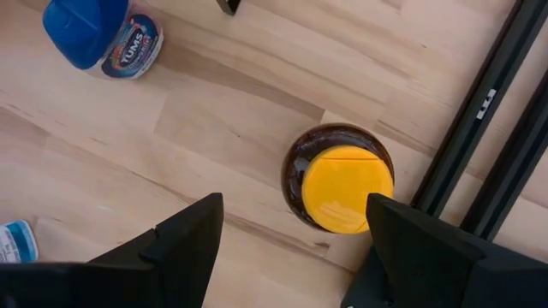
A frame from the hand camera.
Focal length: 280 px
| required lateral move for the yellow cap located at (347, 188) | right |
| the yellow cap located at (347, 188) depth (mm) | 145 |
